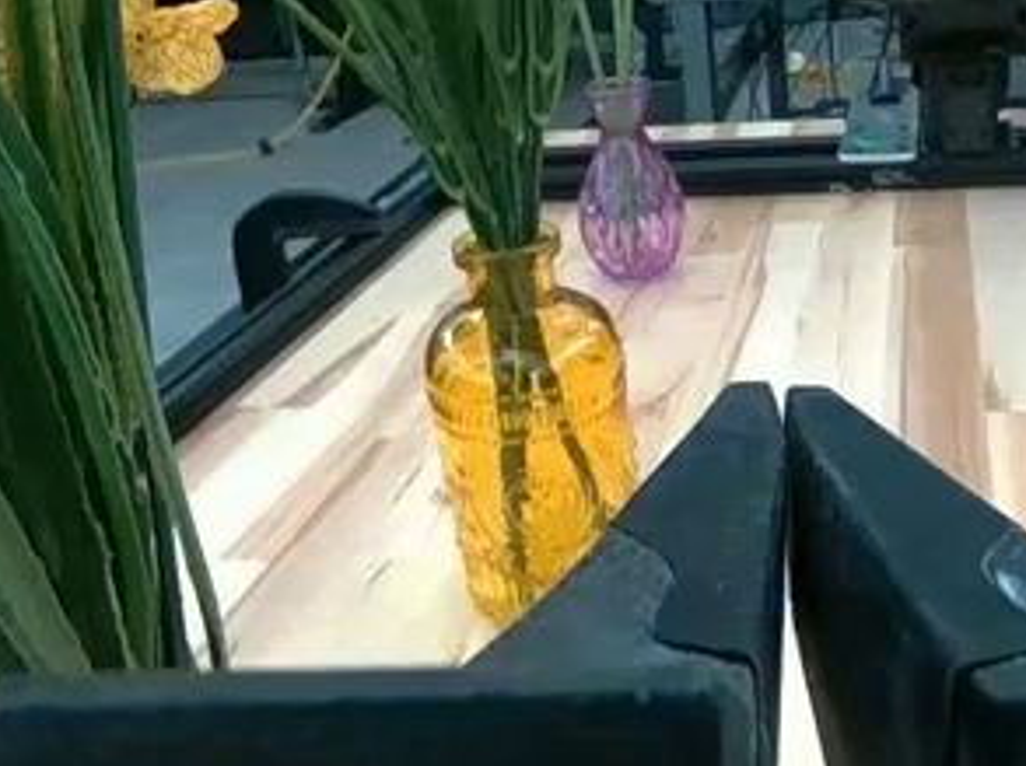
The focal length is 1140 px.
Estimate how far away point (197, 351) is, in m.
0.581
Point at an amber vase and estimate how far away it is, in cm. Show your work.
Location: (527, 351)
Opposite edges: (440, 439), (630, 407)
Span in the image = √((630 - 440)² + (439 - 407)²) = 193 px
Actual span ≈ 6.1 cm
Depth = focal length × actual span / span in the image = 1140 × 6.1 / 193 = 36.0 cm
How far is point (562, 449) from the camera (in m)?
0.354
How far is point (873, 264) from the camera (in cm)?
64.1
